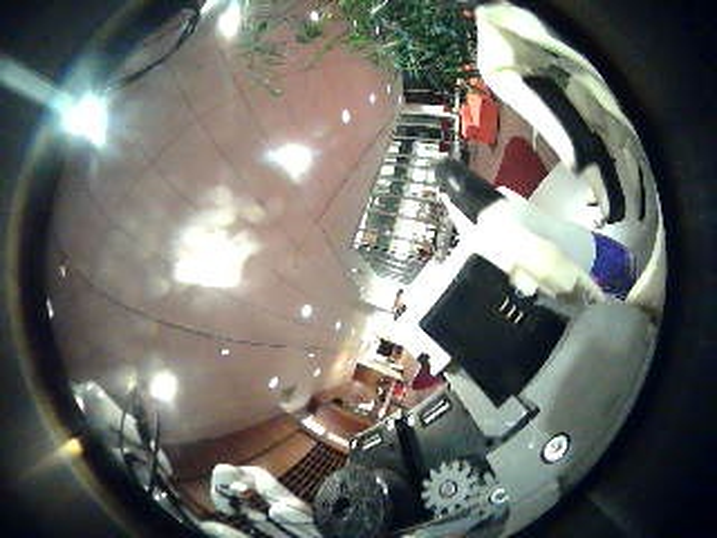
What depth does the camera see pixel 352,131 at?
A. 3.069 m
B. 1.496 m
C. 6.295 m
A
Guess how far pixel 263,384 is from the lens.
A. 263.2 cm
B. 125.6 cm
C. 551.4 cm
A
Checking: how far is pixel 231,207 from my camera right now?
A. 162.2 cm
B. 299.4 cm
A
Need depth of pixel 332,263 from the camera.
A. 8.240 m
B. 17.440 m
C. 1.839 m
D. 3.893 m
D
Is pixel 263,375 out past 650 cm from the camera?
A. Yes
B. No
B
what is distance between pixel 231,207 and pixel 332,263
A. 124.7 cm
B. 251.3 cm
B
